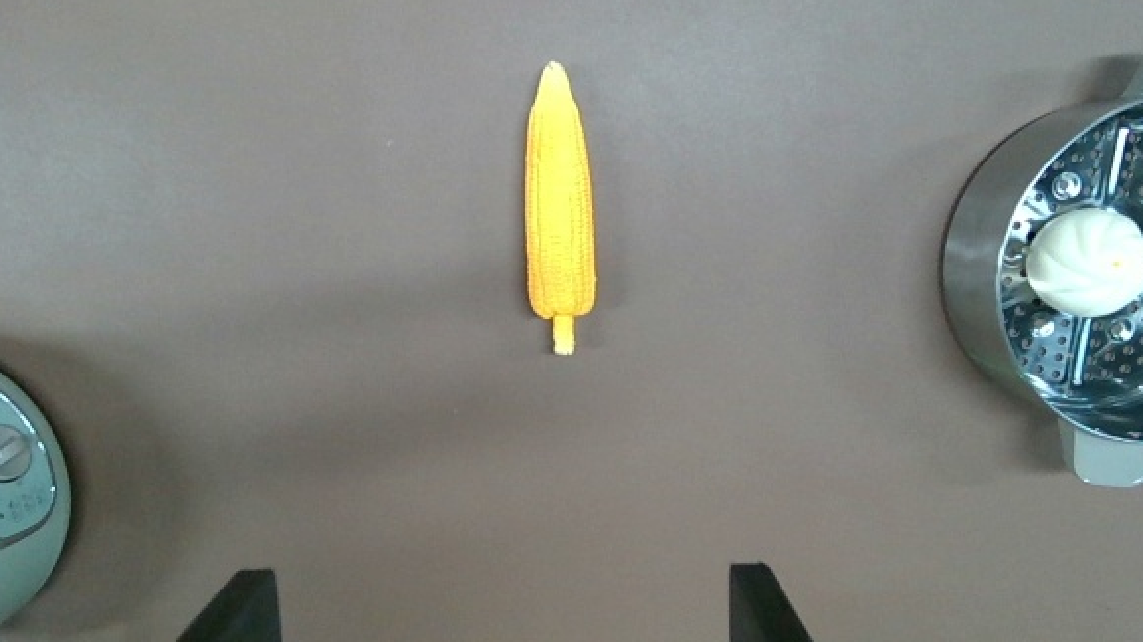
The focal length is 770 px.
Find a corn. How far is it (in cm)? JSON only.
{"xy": [559, 238], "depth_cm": 53.6}
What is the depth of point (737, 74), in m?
0.548
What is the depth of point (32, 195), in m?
0.574
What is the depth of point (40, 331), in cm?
59.4
